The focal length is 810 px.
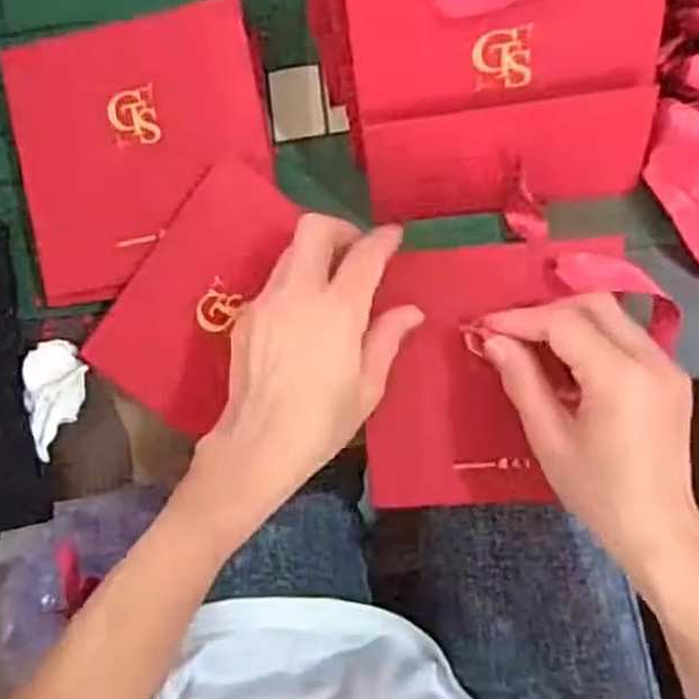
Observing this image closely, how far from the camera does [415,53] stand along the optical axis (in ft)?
1.290

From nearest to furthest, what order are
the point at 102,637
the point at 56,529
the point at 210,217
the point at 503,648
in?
the point at 102,637 < the point at 210,217 < the point at 503,648 < the point at 56,529

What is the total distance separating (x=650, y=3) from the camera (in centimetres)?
37.8

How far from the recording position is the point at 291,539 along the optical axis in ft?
1.818

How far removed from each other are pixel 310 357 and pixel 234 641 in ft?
0.873

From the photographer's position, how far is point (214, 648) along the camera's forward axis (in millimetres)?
539

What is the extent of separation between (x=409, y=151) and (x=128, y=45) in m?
0.169

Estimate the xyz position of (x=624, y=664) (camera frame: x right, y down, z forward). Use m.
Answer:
(0.169, 0.194, 0.503)

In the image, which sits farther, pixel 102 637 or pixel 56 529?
pixel 56 529

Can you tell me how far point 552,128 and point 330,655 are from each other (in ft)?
1.166

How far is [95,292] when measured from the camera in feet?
1.503

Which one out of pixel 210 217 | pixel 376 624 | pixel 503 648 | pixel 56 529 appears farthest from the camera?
pixel 56 529

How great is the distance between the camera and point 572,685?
0.495 m

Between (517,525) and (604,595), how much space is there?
6.8cm

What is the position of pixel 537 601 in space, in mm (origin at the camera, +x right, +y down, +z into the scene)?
(114, 153, 496)

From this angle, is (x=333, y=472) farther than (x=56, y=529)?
No

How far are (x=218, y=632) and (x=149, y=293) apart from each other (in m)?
0.249

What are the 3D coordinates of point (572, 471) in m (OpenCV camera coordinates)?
(0.105, 0.058, 0.389)

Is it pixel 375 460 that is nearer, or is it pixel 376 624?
pixel 375 460

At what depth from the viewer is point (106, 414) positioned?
48.2 centimetres

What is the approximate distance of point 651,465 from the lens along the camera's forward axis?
1.210 feet

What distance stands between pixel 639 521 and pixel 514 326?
10.6 cm

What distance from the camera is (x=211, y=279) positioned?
0.456 meters
